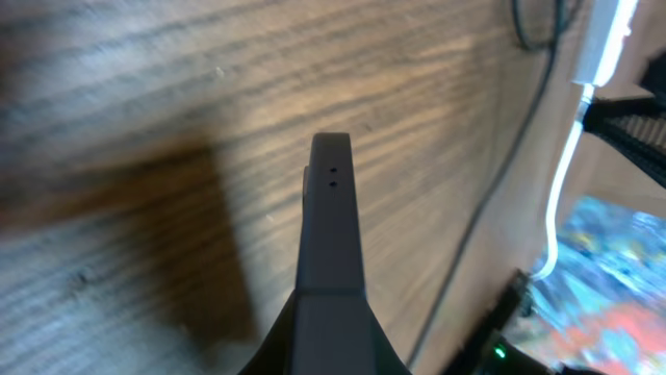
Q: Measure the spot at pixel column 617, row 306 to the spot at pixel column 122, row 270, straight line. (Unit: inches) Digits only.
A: 42.7
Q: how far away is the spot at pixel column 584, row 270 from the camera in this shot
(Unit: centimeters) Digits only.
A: 83.6
